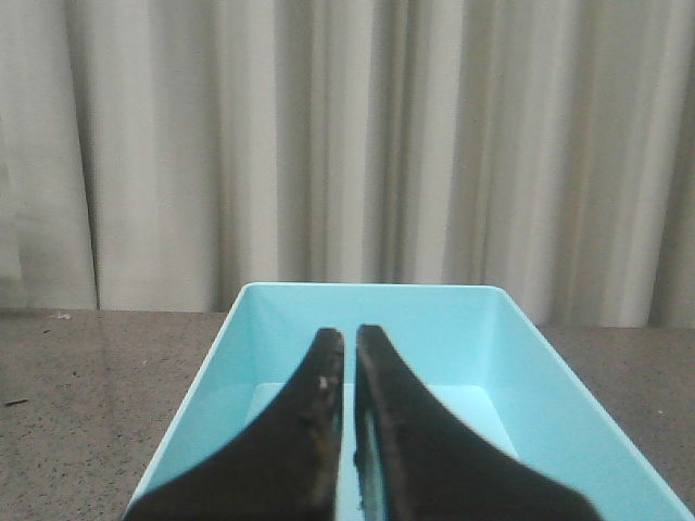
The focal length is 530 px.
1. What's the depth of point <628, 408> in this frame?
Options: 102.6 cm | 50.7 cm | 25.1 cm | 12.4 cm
50.7 cm
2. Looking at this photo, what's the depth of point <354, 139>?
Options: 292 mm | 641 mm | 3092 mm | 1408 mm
641 mm
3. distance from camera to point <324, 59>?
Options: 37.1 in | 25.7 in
25.7 in
